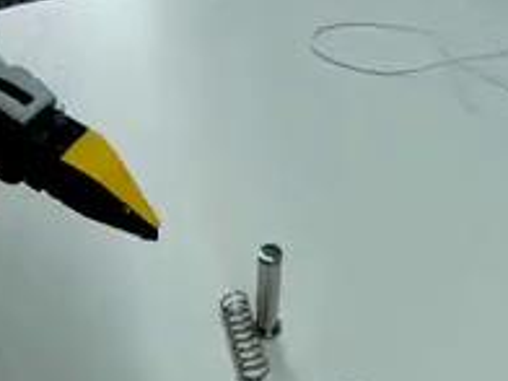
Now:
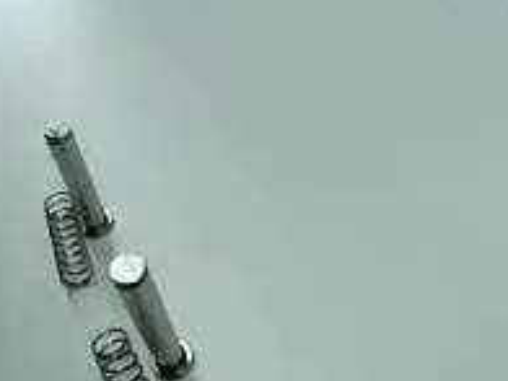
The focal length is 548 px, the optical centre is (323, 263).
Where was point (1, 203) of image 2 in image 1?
[162, 281]
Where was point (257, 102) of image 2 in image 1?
[402, 243]
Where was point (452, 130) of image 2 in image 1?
out of view
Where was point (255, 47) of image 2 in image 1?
[397, 185]
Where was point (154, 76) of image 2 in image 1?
[307, 191]
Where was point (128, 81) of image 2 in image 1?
[283, 189]
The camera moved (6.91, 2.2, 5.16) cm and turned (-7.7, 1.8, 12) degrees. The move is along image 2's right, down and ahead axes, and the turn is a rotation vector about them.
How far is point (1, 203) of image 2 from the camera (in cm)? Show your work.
Match in image 1: (162, 281)
Lens distortion: too large to triangulate
Depth by eye ≈ 25.6 cm
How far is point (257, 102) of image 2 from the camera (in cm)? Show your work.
Match in image 1: (402, 243)
Lens distortion: too large to triangulate
Depth by eye ≈ 29.9 cm
